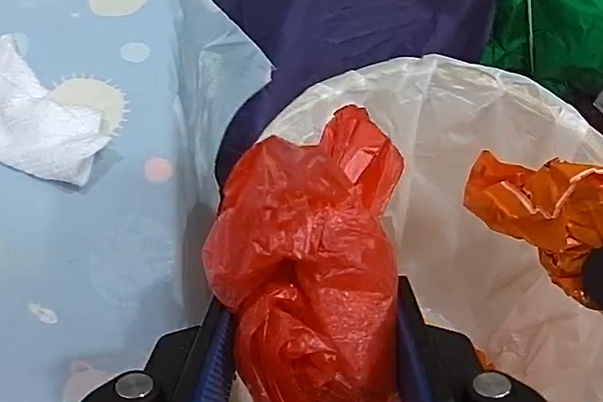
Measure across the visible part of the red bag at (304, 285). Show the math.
True span ≈ 4.0 cm
Edge pixels: (210, 284), (397, 287)
Span in the image = √((397 − 210)² + (287 − 284)²) = 187 px
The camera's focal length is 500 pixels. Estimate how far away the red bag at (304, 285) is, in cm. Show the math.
Depth = focal length × true span ÷ span in the image = 500 × 4.0 ÷ 187 = 10.7 cm
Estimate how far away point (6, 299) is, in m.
0.228
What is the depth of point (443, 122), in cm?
33.8
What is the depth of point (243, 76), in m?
0.545
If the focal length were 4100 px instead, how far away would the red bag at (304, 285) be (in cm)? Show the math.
Depth = focal length × true span ÷ span in the image = 4100 × 4.0 ÷ 187 = 87.7 cm
